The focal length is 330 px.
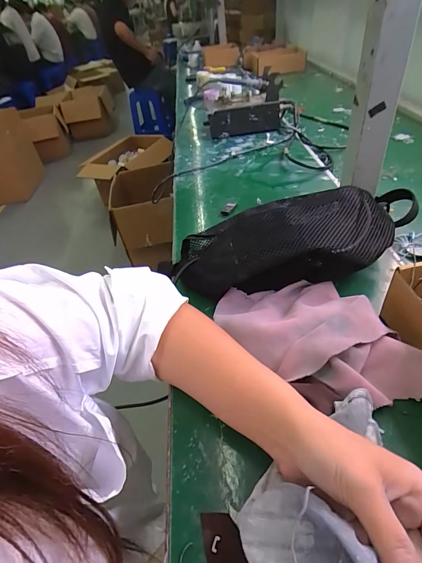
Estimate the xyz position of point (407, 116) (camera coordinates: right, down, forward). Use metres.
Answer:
(0.502, -0.422, 0.832)

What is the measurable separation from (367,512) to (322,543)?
0.126 ft

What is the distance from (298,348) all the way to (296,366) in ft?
0.06

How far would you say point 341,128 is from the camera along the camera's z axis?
0.84m

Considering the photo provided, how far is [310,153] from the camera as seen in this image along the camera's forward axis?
0.71 m

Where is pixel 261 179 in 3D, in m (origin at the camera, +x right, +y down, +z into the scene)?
(0.102, -0.205, 0.656)

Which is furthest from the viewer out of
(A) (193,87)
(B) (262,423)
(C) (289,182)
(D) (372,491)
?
(A) (193,87)

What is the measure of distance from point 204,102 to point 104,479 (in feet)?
3.74

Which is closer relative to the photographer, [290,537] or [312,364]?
[290,537]

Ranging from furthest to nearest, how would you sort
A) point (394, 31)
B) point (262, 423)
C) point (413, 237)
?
1. point (413, 237)
2. point (394, 31)
3. point (262, 423)

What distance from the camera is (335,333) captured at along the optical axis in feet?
0.96

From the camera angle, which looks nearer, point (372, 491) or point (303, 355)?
point (372, 491)

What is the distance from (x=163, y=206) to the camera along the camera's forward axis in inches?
54.09

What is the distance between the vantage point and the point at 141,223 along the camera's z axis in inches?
56.26

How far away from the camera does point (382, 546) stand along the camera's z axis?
16.2 cm

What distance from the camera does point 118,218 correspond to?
1.46m

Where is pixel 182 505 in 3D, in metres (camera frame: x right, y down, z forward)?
(-0.022, 0.174, 0.252)

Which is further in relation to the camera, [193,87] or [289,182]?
[193,87]

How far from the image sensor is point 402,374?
28.5 cm

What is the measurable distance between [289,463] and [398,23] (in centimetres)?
44.4

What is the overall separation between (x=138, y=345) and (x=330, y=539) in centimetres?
19.3

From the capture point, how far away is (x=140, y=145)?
8.457 ft

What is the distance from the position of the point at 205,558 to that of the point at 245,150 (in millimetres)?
742
